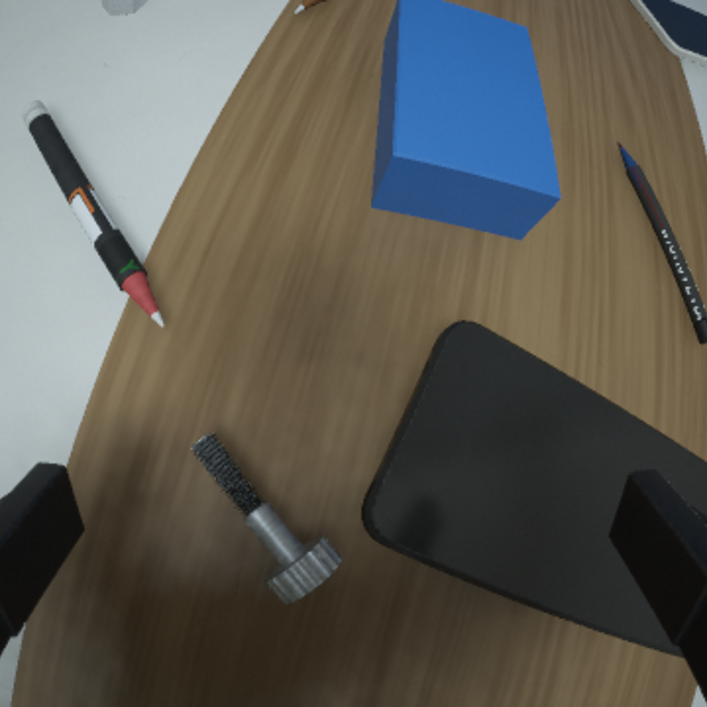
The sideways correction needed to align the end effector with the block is four centimetres to the right.
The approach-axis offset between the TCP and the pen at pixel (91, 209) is eight centimetres.
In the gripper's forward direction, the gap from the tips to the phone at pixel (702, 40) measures twenty-six centimetres.
